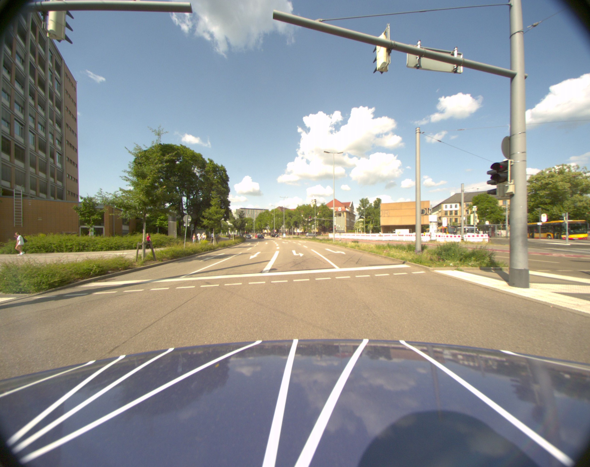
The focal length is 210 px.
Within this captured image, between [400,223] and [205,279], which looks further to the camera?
[400,223]

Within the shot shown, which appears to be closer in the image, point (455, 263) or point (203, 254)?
point (455, 263)

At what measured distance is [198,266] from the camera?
36.6ft

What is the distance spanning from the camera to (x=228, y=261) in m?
12.7

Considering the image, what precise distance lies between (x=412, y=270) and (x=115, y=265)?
1251cm

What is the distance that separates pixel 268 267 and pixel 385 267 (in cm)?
544

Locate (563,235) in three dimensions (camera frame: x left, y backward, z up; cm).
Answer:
(-3757, -2917, 2)

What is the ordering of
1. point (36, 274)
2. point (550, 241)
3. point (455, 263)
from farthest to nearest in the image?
point (550, 241) > point (455, 263) > point (36, 274)

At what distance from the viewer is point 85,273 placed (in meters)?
7.74

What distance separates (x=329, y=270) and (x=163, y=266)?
9158mm

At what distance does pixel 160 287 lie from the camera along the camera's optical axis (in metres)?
6.87

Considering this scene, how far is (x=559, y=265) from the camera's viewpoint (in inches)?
371

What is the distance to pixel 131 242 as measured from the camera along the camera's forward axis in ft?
66.9

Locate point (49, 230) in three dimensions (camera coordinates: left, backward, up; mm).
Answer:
(25999, -21796, 538)

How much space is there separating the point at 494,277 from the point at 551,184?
3278 inches

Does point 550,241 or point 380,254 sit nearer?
point 380,254

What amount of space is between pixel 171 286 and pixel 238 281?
2184mm

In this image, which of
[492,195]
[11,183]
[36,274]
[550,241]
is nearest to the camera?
[492,195]

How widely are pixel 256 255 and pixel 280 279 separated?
8.74 metres

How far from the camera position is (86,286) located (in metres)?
7.25

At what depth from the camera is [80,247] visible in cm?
1777

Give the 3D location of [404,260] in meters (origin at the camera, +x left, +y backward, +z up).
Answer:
(-5.16, -9.89, -1.19)

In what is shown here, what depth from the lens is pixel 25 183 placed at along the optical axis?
31.3 meters
